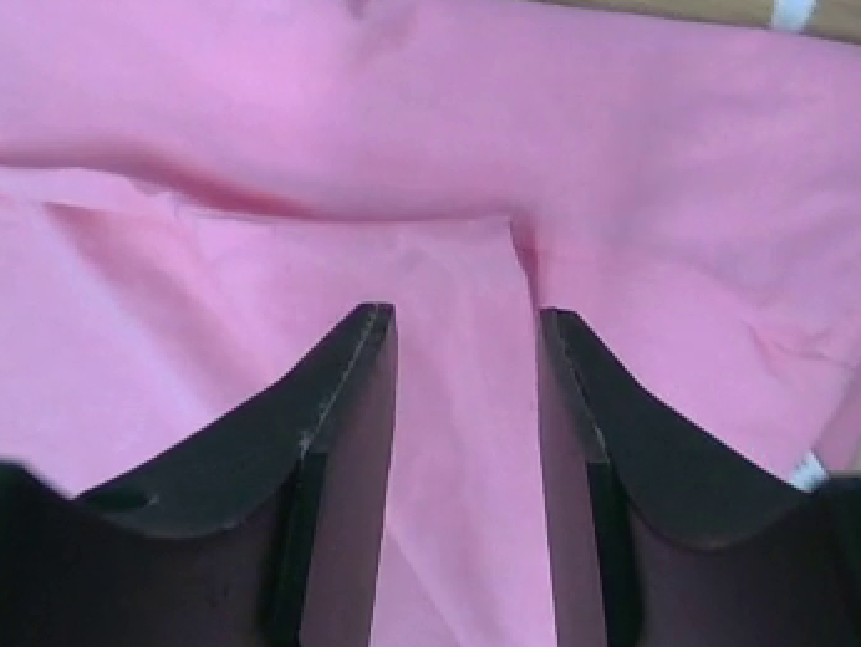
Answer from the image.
After a 7.2 cm push forward along its pointing axis, is the end effector still shy of the pink cloth at 41,175? -> Yes
Looking at this frame, should the TCP go left to align with the pink cloth at 41,175? -> Yes
